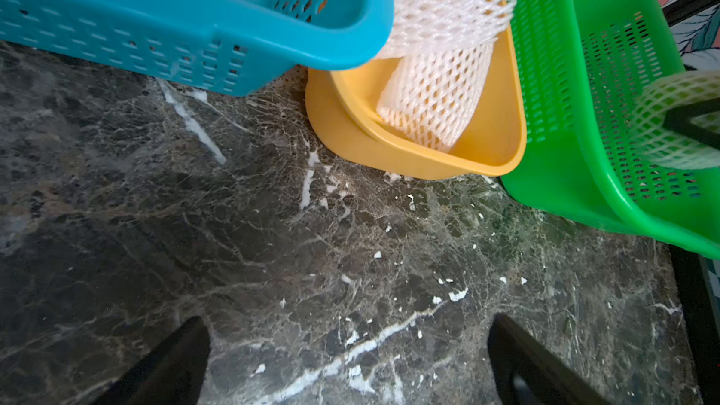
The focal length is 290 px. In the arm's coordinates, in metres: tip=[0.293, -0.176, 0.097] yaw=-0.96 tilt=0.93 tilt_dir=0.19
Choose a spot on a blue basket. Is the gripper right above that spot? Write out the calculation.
Blue basket: pixel (199, 1)
Spot straight below the gripper: (275, 310)
Error right in the picture ≈ -0.057 m
Error up in the picture ≈ 0.080 m
Picture right, in the arm's axes = (cos(yaw), sin(yaw)) = (cos(-0.96), sin(-0.96)) = (0.574, -0.819)
Picture up, in the arm's axes = (-sin(yaw), cos(yaw)) = (0.819, 0.574)
Move = error right * picture right + error up * picture up = -0.057 * (0.574, -0.819) + 0.080 * (0.819, 0.574) = (0.033, 0.093) m
Target = tip + move = (0.293, -0.176) + (0.033, 0.093) = (0.326, -0.083) m
Distance to move = sqrt(0.033^2 + 0.093^2) = 0.099 m
Lined up (within 0.02 m)? 0.099 >= 0.02, so no
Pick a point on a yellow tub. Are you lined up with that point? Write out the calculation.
Yellow tub: pixel (343, 94)
Spot straight below the gripper: (275, 310)
Error right in the picture ≈ 0.006 m
Error up in the picture ≈ 0.094 m
Picture right, in the arm's axes = (cos(yaw), sin(yaw)) = (cos(-0.96), sin(-0.96)) = (0.574, -0.819)
Picture up, in the arm's axes = (-sin(yaw), cos(yaw)) = (0.819, 0.574)
Move = error right * picture right + error up * picture up = 0.006 * (0.574, -0.819) + 0.094 * (0.819, 0.574) = (0.080, 0.049) m
Target = tip + move = (0.293, -0.176) + (0.080, 0.049) = (0.373, -0.127) m
Distance to move = sqrt(0.080^2 + 0.049^2) = 0.094 m
Lined up (within 0.02 m)? 0.094 >= 0.02, so no
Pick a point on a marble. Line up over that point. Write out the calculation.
Marble: pixel (105, 234)
Spot straight below the gripper: (275, 310)
Error right in the picture ≈ -0.084 m
Error up in the picture ≈ 0.034 m
Picture right, in the arm's axes = (cos(yaw), sin(yaw)) = (cos(-0.96), sin(-0.96)) = (0.574, -0.819)
Picture up, in the arm's axes = (-sin(yaw), cos(yaw)) = (0.819, 0.574)
Move = error right * picture right + error up * picture up = -0.084 * (0.574, -0.819) + 0.034 * (0.819, 0.574) = (-0.020, 0.088) m
Target = tip + move = (0.293, -0.176) + (-0.020, 0.088) = (0.273, -0.088) m
Distance to move = sqrt((-0.020)^2 + 0.088^2) = 0.090 m
Lined up to begin with (within 0.02 m)? 0.090 >= 0.02, so no
